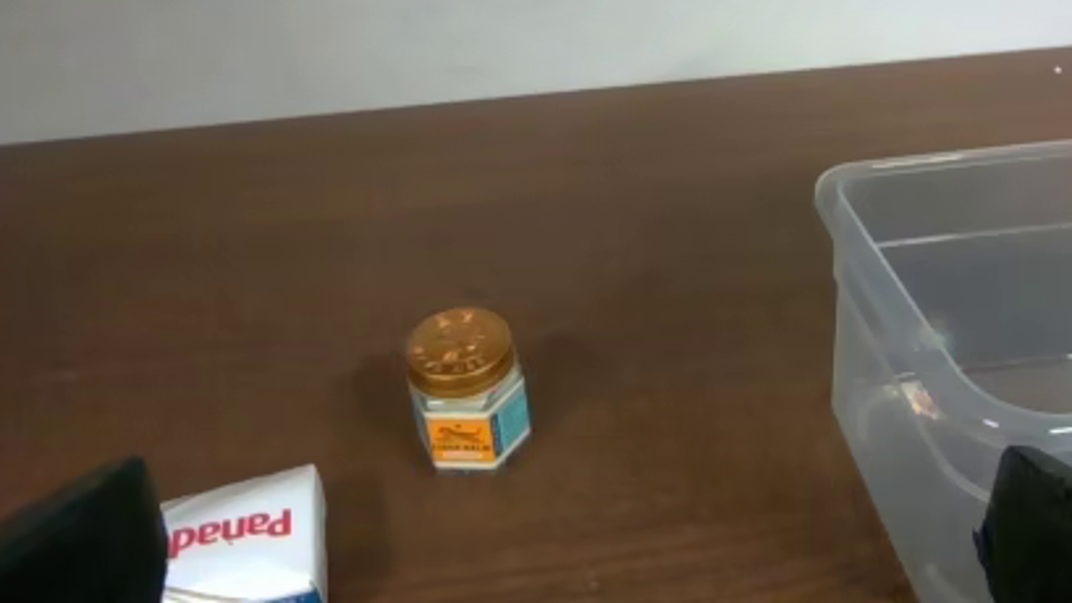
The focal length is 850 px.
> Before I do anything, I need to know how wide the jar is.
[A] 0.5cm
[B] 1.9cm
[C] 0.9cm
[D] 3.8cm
D
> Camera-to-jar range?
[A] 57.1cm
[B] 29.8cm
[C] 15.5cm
B
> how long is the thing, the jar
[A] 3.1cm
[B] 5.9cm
B
